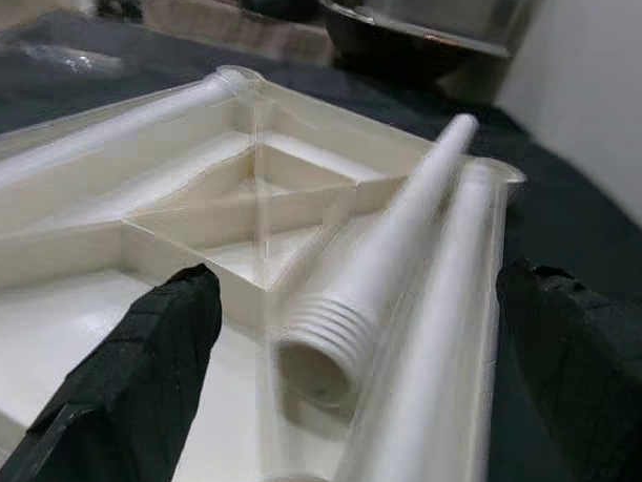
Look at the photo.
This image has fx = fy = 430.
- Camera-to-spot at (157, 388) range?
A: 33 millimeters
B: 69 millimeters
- B
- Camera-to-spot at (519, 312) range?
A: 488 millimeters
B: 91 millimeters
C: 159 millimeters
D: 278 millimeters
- B
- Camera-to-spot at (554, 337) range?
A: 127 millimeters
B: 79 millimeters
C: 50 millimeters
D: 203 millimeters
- B
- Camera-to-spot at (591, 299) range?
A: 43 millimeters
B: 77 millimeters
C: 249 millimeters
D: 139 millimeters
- B
